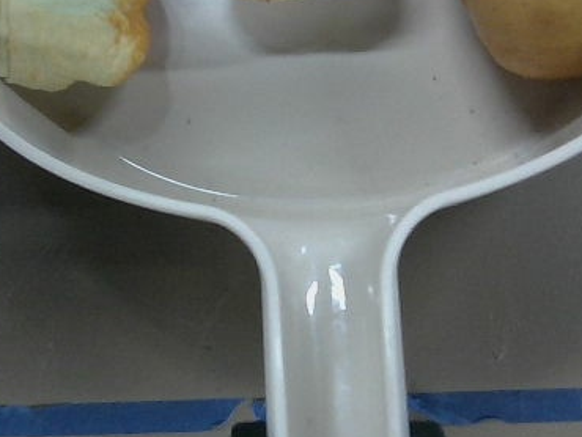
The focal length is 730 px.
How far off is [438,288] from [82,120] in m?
0.124

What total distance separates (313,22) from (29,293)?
0.417 feet

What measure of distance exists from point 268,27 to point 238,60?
0.015 meters

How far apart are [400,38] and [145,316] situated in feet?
0.395

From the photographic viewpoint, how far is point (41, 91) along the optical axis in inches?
8.87

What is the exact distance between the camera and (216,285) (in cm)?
23.5

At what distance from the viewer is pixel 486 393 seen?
0.227 m

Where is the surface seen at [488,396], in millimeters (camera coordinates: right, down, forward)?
(61, 55, 227)

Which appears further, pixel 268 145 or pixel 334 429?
pixel 268 145

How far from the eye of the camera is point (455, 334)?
230mm

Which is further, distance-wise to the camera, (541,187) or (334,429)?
(541,187)

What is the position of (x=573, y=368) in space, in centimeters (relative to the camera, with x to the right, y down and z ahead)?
(8.7, 4.6, 22.8)

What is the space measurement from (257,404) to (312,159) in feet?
0.257

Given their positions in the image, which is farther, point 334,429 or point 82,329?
point 82,329

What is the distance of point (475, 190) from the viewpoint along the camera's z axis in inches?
6.64

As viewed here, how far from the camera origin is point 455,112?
0.745 ft

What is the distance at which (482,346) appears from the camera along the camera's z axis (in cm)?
22.9

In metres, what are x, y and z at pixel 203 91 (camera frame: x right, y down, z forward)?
(-0.028, -0.041, 0.233)

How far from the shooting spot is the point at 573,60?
0.200 metres

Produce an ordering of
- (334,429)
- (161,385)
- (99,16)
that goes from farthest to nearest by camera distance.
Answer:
(161,385) > (99,16) > (334,429)

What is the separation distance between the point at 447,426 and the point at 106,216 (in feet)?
0.416

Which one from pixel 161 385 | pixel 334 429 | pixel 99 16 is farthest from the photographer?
pixel 161 385

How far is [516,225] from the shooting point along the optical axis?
0.769 feet
